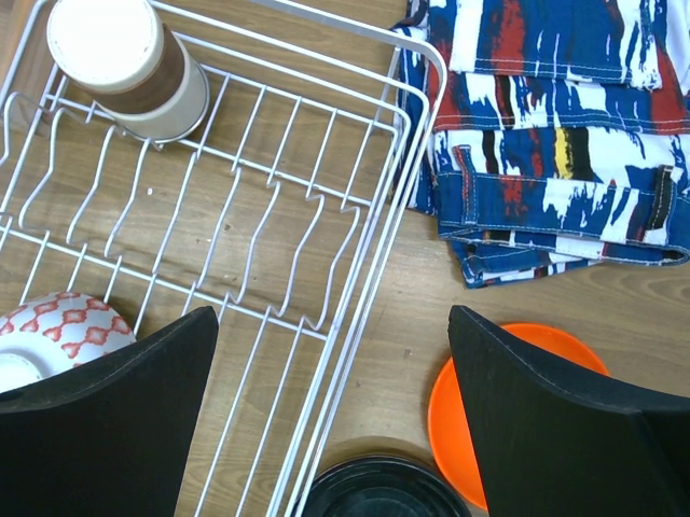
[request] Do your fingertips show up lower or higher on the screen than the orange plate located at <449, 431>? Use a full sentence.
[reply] In the image, the fingertips appear higher than the orange plate located at <449, 431>.
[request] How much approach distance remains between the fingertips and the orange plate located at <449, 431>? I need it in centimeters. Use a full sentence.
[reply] The axial distance from the jaws to the orange plate located at <449, 431> is 3 centimeters.
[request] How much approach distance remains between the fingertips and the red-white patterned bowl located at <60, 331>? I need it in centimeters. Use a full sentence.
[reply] The axial distance from the jaws to the red-white patterned bowl located at <60, 331> is 6 centimeters.
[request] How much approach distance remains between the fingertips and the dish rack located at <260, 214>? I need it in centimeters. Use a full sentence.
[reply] The axial distance from the jaws to the dish rack located at <260, 214> is 17 centimeters.
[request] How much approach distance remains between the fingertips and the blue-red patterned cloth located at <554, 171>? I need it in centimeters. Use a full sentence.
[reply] The axial distance from the jaws to the blue-red patterned cloth located at <554, 171> is 17 centimeters.
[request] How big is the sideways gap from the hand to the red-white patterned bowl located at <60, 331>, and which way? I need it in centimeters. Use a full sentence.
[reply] The lateral shift required before the jaws line up with the red-white patterned bowl located at <60, 331> is 19 centimeters to the left.
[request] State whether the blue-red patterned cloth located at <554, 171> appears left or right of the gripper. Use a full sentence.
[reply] In this image, the blue-red patterned cloth located at <554, 171> sits on the gripper's right.
